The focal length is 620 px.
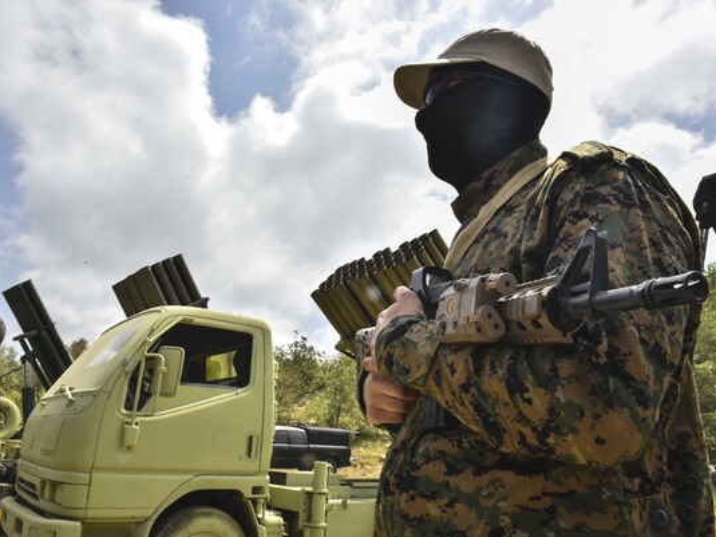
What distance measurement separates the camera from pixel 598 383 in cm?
98

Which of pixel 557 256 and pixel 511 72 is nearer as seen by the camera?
pixel 557 256

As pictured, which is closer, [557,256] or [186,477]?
[557,256]

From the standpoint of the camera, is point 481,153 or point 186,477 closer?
point 481,153

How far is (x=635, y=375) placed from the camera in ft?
3.19

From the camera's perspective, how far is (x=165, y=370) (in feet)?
13.1

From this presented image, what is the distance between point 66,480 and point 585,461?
12.1ft

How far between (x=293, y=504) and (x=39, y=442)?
78.8 inches

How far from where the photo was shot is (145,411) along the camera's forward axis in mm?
4120

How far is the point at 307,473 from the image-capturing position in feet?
17.4

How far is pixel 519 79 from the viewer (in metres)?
1.67

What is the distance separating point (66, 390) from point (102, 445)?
0.68 m

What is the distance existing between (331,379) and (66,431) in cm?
1471

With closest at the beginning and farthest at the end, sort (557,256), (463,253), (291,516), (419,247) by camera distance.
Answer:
1. (557,256)
2. (463,253)
3. (419,247)
4. (291,516)

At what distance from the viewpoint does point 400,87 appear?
77.0 inches

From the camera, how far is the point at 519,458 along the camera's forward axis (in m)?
1.17

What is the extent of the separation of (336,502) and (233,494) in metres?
1.03

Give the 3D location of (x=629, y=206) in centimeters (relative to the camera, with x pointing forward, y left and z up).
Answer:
(112, -49, 11)

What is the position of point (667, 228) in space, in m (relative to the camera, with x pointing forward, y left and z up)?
(1.17, -0.59, 0.08)

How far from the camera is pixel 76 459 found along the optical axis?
12.6ft

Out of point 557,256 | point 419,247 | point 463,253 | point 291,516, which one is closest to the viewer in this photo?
point 557,256

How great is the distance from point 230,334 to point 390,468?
352cm

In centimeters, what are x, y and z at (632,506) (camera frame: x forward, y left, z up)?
(109, -48, -42)
